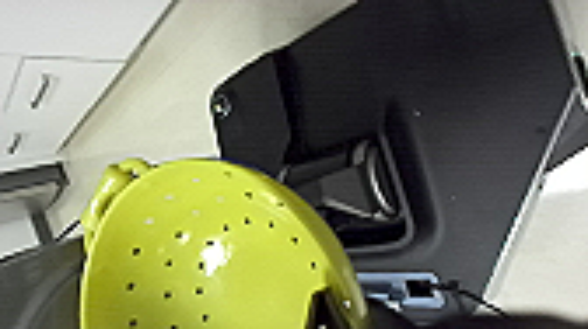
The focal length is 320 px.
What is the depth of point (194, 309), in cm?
16.3
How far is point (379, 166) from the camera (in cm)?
44.5
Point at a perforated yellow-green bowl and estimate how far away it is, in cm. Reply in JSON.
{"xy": [159, 222], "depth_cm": 16.1}
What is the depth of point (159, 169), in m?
0.146
